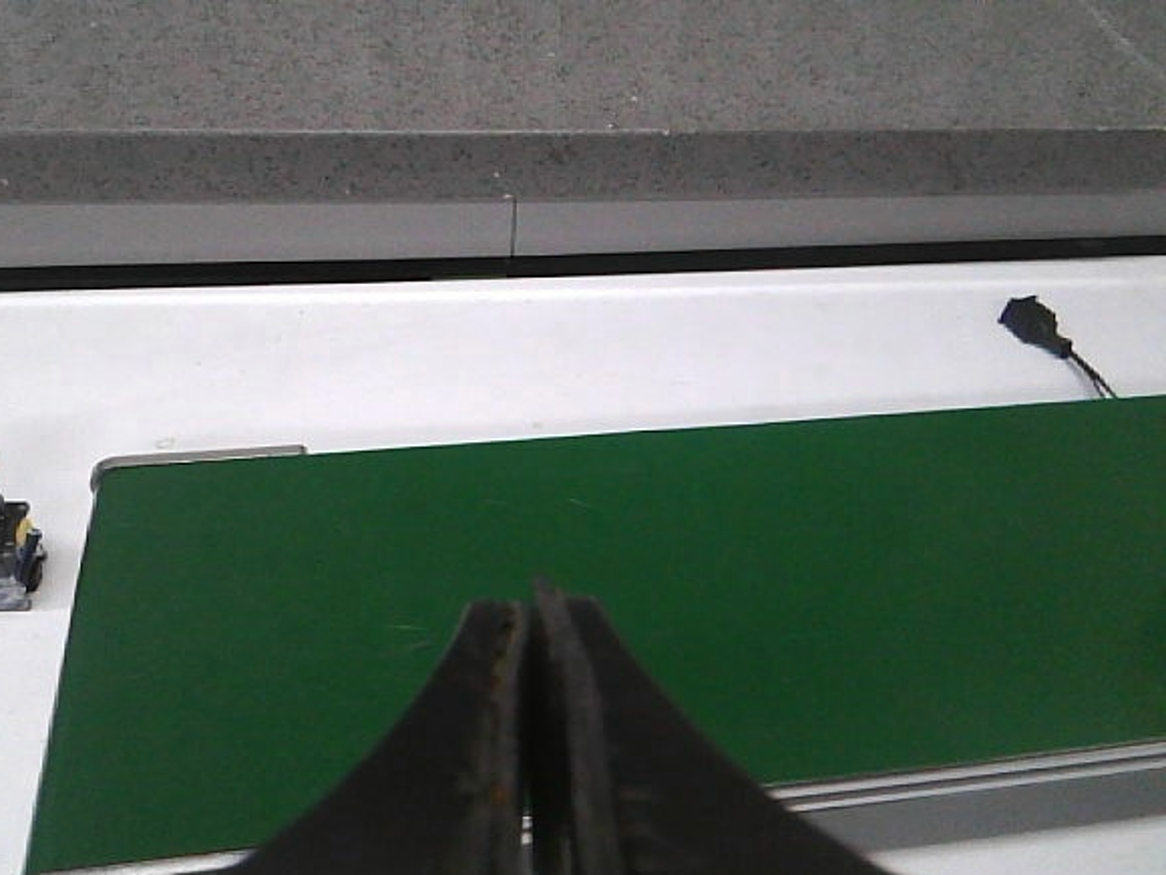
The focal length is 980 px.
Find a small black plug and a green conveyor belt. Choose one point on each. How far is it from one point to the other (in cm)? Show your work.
Small black plug: at (1026, 316), depth ≈ 55.7 cm
Green conveyor belt: at (927, 588), depth ≈ 35.8 cm
Difference across the image ≈ 18.3 cm
Depth difference = 55.7 - 35.8 = 19.9 cm
Straight-line distance = sqrt(difference across the image^2 + depth difference^2) = sqrt(18.3^2 + 19.9^2) = 27.0 cm
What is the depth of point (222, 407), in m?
0.49
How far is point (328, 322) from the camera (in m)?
0.54
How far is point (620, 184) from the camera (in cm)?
53.1
